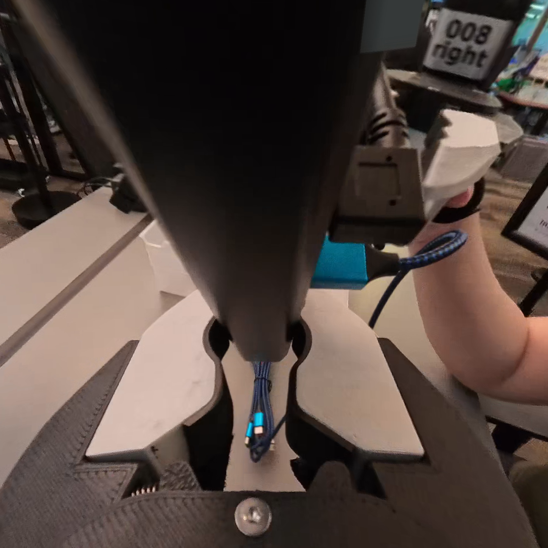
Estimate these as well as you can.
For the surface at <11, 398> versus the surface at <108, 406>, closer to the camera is the surface at <108, 406>.
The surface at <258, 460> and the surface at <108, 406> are 10.2 inches apart.
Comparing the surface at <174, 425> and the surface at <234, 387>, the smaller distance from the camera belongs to the surface at <174, 425>.
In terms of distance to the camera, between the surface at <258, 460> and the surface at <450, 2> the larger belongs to the surface at <258, 460>.
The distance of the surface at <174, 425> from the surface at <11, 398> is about 14.5 inches.
